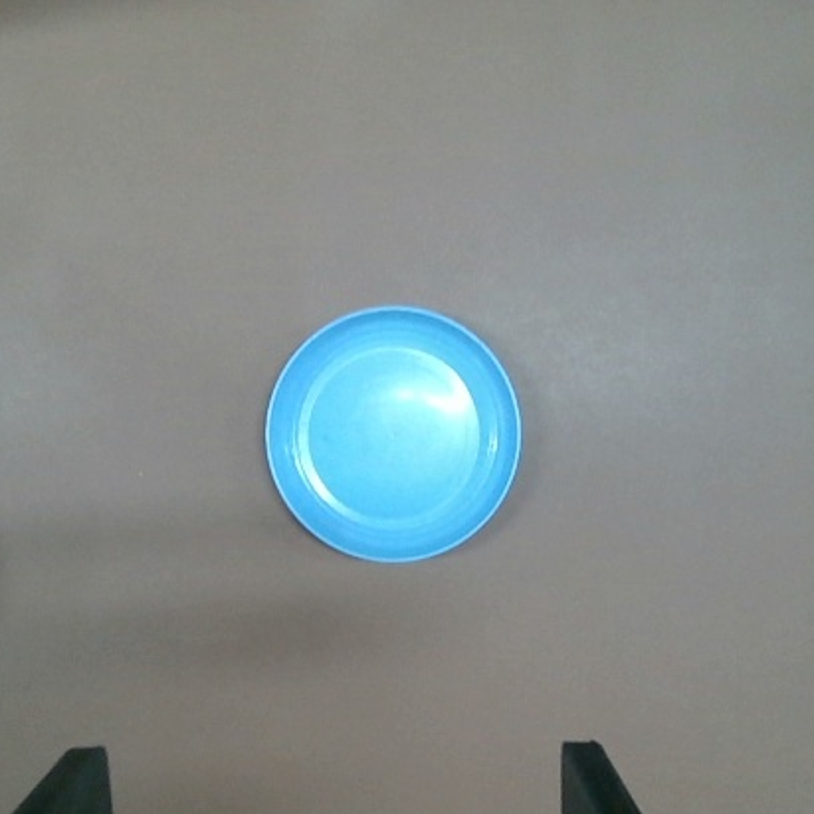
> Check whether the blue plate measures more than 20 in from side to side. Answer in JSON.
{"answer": false}
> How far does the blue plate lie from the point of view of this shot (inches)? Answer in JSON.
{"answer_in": 23.9}
